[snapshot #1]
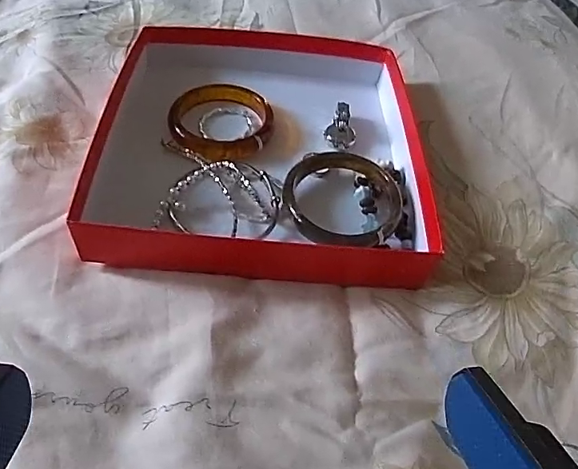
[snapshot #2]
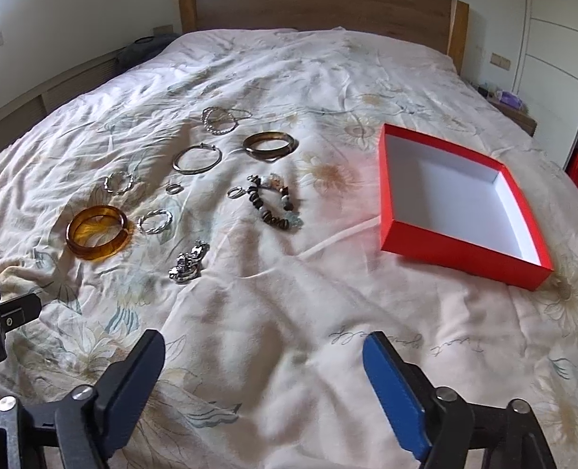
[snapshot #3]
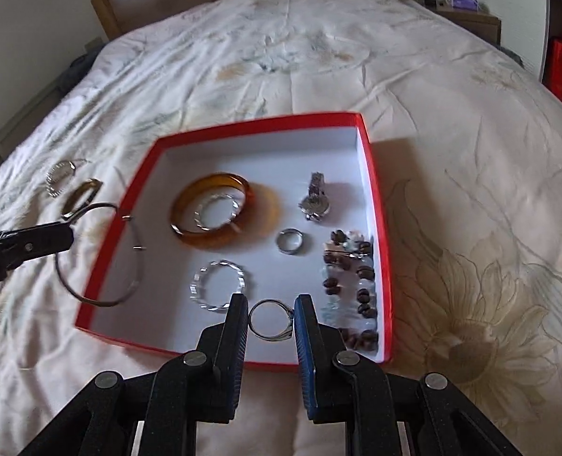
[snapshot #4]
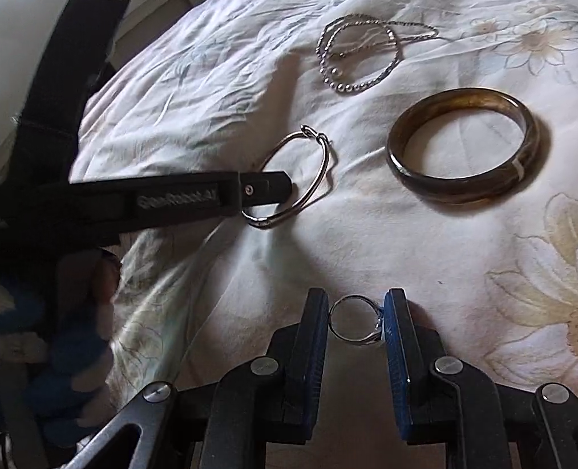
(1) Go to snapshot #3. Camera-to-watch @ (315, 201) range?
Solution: About 8.8 in
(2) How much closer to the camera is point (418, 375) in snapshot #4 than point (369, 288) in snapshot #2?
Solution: 6.5 in
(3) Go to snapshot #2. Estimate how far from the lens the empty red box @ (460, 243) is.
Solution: About 9.0 in
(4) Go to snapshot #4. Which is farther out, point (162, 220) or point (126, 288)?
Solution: Point (126, 288)
